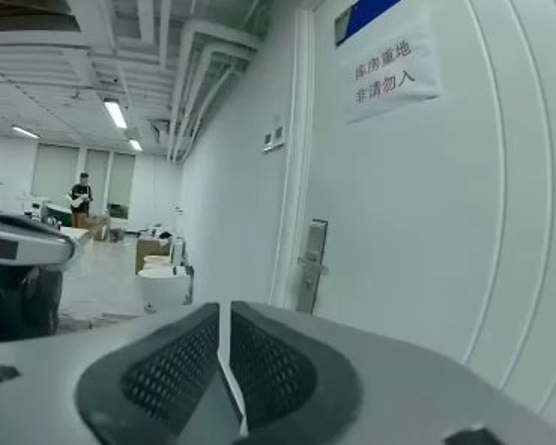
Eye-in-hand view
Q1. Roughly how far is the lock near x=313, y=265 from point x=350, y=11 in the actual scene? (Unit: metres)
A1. 0.83 metres

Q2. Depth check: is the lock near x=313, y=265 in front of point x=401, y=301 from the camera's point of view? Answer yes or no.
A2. No

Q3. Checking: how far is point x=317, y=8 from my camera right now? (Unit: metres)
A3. 0.72 metres

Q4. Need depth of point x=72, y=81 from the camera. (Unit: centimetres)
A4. 165 centimetres

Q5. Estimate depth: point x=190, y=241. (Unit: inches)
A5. 112 inches

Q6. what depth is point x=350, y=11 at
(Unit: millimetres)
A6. 565 millimetres

